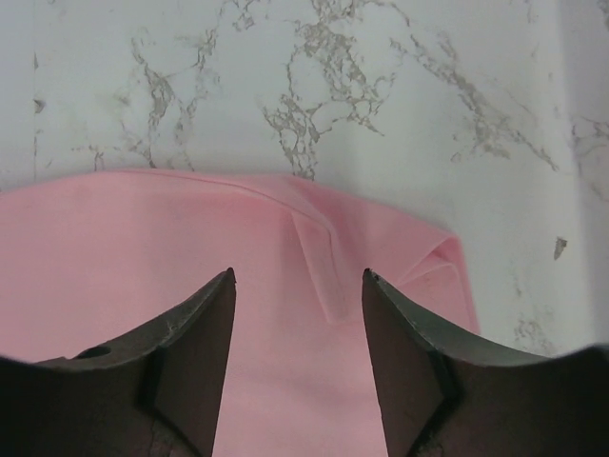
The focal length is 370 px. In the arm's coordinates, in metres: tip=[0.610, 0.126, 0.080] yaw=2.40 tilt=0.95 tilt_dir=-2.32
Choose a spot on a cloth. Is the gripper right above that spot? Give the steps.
Cloth: pixel (105, 249)
Going straight down, the gripper lands at: (298, 276)
Offset right in the image: about -0.108 m
Offset up in the image: about 0.015 m
Image right, in the arm's axes = (cos(yaw), sin(yaw)) = (cos(2.40), sin(2.40)) = (-0.737, 0.675)
Image up, in the arm's axes = (-sin(yaw), cos(yaw)) = (-0.675, -0.737)
Move = offset right * image right + offset up * image up = -0.108 * (-0.737, 0.675) + 0.015 * (-0.675, -0.737) = (0.069, -0.084) m
Goal = tip + move = (0.610, 0.126) + (0.069, -0.084) = (0.679, 0.042) m
Length of the move = sqrt(0.069^2 + (-0.084)^2) = 0.109 m
Lined up (within 0.02 m)? 0.109 >= 0.02, so no
